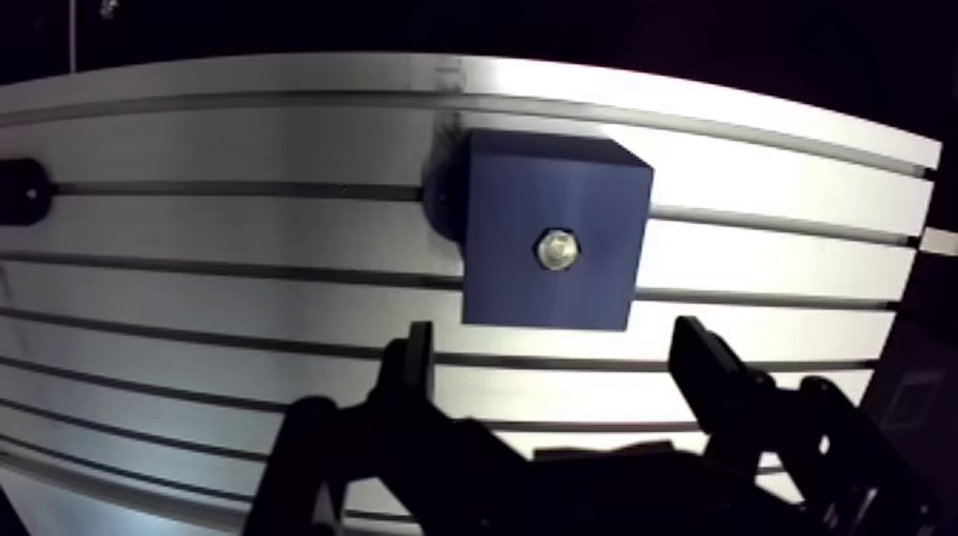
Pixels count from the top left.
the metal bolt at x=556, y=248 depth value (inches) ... 9
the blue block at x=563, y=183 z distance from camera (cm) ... 21
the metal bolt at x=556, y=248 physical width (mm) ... 18
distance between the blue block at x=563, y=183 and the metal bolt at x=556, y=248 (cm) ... 3
